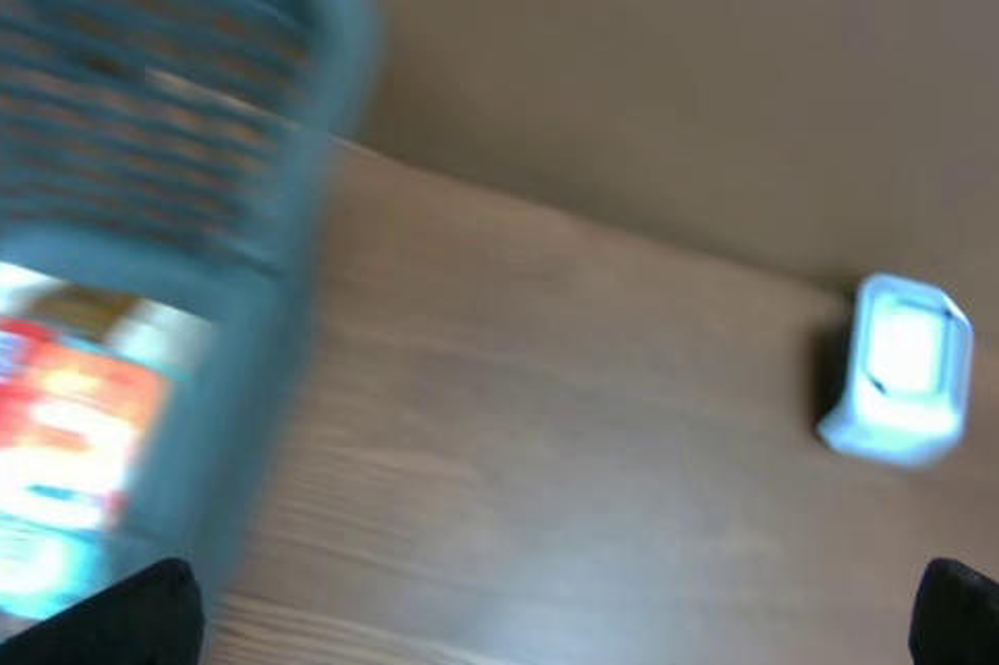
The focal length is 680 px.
i need the depth for the white scanner
Round it.
Answer: About 52 cm
real length of the white scanner? Round it.
Answer: About 15 cm
To pick up the white scanner, how wide is it across? Round it.
Answer: About 10 cm
